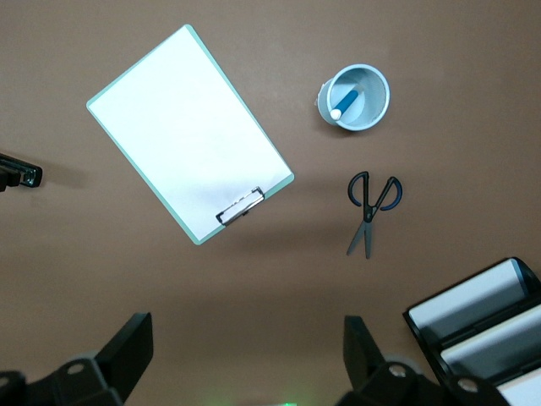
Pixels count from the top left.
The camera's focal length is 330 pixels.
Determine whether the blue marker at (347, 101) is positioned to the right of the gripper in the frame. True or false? True.
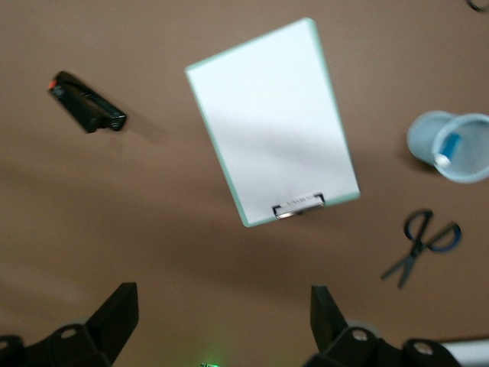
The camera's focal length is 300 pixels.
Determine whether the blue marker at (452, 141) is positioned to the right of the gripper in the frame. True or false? True.
